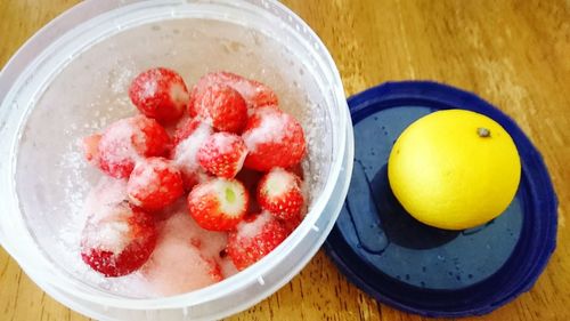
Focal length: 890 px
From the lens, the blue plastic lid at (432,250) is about 45 centimetres away.
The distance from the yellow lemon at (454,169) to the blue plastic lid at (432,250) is 5 centimetres.
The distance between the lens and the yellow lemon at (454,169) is 42 centimetres.
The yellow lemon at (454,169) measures 6 centimetres across.
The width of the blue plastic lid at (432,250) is 13 centimetres.
